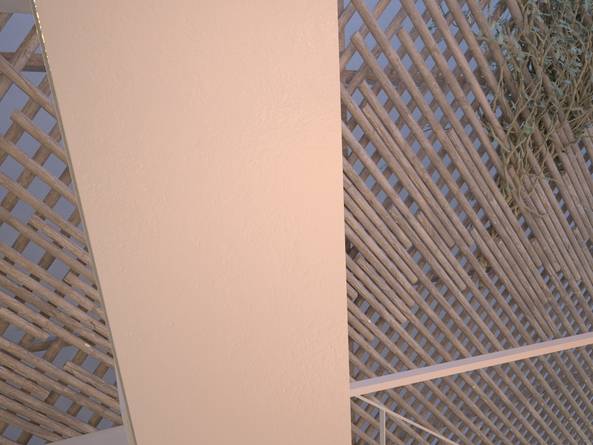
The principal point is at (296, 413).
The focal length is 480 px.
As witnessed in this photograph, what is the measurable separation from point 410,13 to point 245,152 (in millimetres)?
1954

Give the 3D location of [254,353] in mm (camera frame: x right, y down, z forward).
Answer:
(-27, -39, 304)

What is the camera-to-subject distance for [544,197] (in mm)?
2259

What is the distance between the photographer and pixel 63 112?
0.23 metres

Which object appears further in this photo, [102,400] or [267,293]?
[102,400]

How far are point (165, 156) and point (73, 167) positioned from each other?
5 cm

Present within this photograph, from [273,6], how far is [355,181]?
1.70m

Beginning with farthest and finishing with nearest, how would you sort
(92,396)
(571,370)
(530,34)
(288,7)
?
(571,370) → (530,34) → (92,396) → (288,7)

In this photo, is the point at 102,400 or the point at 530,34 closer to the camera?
the point at 102,400

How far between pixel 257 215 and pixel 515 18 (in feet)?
7.70

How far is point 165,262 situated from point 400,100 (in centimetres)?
189

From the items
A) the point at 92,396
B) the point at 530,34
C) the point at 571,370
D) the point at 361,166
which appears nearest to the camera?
the point at 92,396

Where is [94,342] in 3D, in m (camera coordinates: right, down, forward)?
(-0.65, -0.23, 1.54)

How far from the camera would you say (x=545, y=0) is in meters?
1.79

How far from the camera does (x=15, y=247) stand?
4.63 feet

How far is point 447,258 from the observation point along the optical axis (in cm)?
211

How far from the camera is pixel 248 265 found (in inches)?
11.2

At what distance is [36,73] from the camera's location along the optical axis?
2.51 meters

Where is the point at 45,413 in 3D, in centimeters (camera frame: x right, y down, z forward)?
(-81, 0, 154)

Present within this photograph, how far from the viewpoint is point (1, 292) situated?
54.4 inches

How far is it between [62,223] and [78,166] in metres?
1.36

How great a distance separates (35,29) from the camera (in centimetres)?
128
